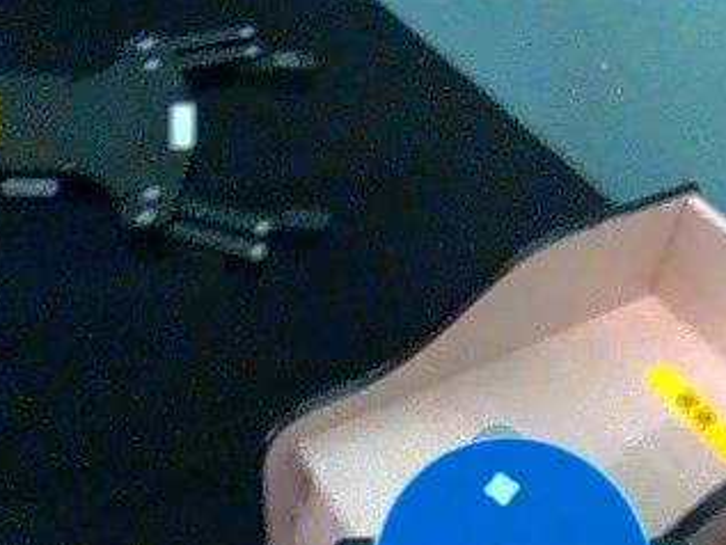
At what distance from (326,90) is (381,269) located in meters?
0.19

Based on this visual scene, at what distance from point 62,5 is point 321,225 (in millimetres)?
446

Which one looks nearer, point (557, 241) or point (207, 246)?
point (557, 241)

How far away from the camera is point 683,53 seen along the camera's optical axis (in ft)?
1.59

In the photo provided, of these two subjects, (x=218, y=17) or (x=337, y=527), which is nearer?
(x=337, y=527)

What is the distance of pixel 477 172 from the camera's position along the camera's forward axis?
585mm

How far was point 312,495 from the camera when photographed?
0.33m

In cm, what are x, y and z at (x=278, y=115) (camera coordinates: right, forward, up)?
(-5.5, 61.9, 10.5)

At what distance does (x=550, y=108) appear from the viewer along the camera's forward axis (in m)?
0.60

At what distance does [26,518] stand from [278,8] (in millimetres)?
471

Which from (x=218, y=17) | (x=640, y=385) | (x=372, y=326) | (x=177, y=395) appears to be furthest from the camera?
(x=218, y=17)

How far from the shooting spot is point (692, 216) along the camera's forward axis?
34.7cm

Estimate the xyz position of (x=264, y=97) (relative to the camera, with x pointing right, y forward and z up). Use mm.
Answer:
(-66, 635, 120)

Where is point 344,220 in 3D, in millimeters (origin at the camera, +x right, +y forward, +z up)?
(-9, 541, 30)

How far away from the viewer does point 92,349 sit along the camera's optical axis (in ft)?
1.50

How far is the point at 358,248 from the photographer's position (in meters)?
0.52

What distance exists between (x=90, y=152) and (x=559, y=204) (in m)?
0.31

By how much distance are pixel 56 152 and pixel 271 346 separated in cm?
15.8

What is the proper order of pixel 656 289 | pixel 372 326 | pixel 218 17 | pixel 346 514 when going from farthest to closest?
pixel 218 17 > pixel 372 326 > pixel 656 289 > pixel 346 514

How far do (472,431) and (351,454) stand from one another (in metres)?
0.04

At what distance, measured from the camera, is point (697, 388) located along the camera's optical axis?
343 mm

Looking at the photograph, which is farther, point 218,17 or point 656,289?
point 218,17

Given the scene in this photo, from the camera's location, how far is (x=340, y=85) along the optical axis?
2.139 ft
